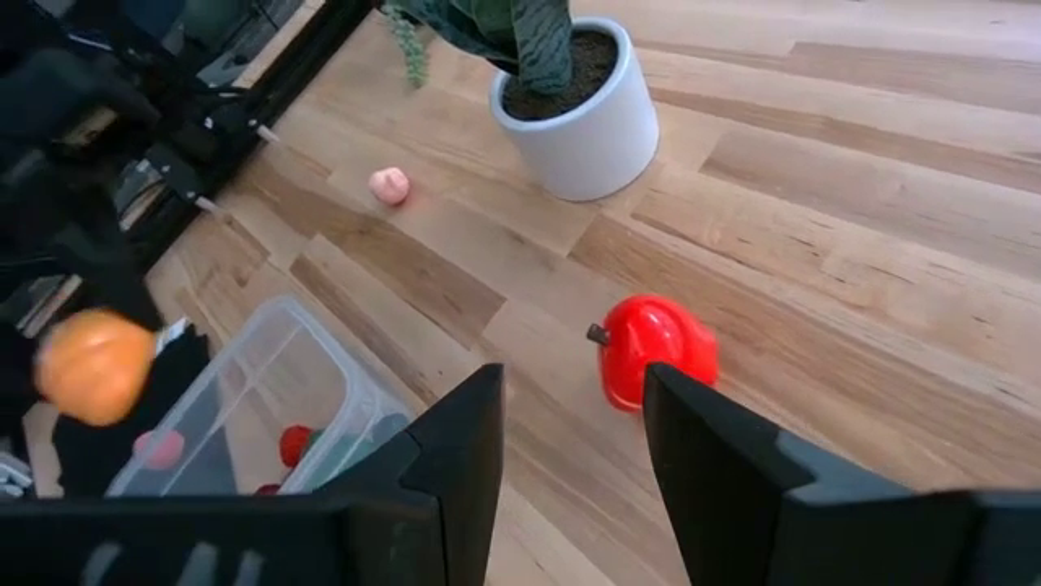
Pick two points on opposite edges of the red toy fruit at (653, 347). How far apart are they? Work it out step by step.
True span ≈ 5.4 cm
Edges: (601, 365), (707, 329)
Span in the image = √((707 − 601)² + (365 − 329)²) = 112 px
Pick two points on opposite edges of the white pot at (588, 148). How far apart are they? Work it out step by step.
True span ≈ 8.7 cm
Edges: (523, 156), (641, 75)
Span in the image = √((641 − 523)² + (156 − 75)²) = 143 px
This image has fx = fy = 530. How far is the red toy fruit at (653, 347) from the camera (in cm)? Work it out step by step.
Distance = focal length × true span ÷ span in the image = 530 × 5.4 ÷ 112 = 25.6 cm
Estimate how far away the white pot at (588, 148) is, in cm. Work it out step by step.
Distance = focal length × true span ÷ span in the image = 530 × 8.7 ÷ 143 = 32.2 cm
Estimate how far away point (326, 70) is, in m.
0.646
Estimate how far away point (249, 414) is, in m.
0.422
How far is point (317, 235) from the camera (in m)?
0.496
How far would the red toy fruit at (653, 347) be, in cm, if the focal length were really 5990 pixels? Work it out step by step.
Distance = focal length × true span ÷ span in the image = 5990 × 5.4 ÷ 112 = 288.8 cm
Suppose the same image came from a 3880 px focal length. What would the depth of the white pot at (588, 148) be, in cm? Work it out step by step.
Distance = focal length × true span ÷ span in the image = 3880 × 8.7 ÷ 143 = 236.1 cm
